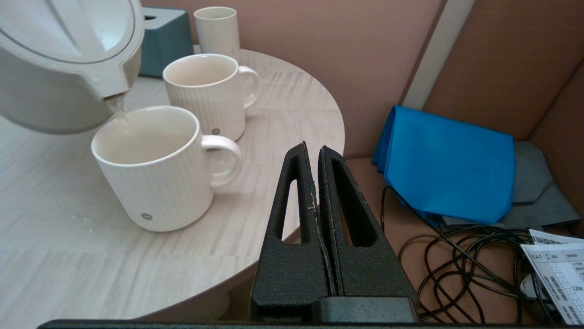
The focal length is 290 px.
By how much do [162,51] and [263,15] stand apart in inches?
9.26

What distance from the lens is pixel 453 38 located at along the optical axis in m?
0.590

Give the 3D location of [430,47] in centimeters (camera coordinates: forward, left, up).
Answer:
(61.0, -29.0, 24.9)

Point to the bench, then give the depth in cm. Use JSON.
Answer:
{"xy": [401, 222], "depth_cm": 63.3}

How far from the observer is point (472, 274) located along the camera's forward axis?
1.733 feet

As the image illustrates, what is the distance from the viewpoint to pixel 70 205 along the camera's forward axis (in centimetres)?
29.2

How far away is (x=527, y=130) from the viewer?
0.659 m

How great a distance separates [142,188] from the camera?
0.717 feet

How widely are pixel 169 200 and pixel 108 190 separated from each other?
11.9 centimetres

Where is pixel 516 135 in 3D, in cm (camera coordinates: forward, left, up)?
(67.1, -52.1, 7.1)

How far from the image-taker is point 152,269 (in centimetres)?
24.0

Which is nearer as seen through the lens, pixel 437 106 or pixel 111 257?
pixel 111 257

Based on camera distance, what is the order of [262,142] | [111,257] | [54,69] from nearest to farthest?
[54,69], [111,257], [262,142]

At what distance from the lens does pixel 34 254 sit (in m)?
0.253

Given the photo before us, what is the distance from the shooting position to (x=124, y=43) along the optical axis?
227 millimetres

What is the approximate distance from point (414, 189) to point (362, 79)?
0.934ft

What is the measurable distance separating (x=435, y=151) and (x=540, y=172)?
8.67 inches

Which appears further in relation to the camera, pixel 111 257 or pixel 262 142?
pixel 262 142
